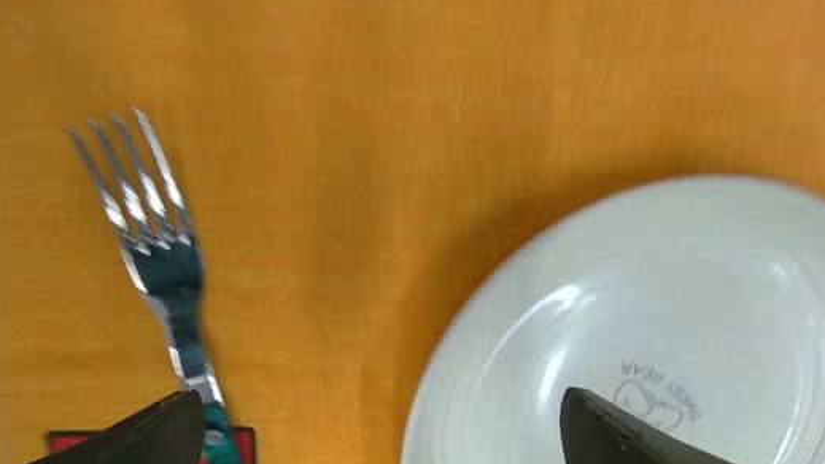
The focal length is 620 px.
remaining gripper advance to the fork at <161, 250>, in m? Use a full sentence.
For the fingertips to be even with the fork at <161, 250>, the arm must advance 0.069 m.
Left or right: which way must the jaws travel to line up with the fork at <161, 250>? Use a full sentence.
The lateral correction needed for the fork at <161, 250> is to the left.
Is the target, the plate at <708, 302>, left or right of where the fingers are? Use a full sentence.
To reach the plate at <708, 302>, the hand has to go right.
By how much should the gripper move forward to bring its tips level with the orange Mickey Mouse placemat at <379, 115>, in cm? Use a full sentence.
Measured along the approach axis, the fingertips are short of the orange Mickey Mouse placemat at <379, 115> by 10.0 cm.
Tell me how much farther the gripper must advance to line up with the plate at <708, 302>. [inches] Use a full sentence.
The fingertips would draw even with the plate at <708, 302> after a forward move of 3.0 in.
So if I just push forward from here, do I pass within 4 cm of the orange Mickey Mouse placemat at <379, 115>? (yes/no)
yes
